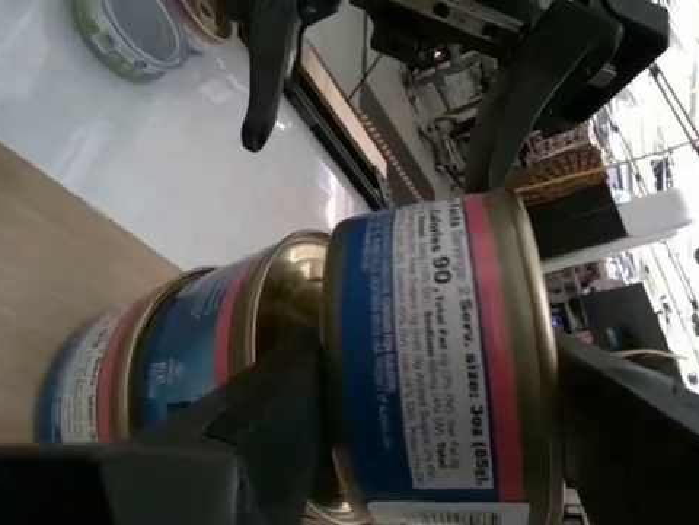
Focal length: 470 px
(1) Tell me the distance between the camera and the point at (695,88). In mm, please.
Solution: 4370 millimetres
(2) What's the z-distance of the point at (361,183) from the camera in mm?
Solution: 805 millimetres
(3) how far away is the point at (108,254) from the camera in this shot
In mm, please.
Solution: 183 millimetres
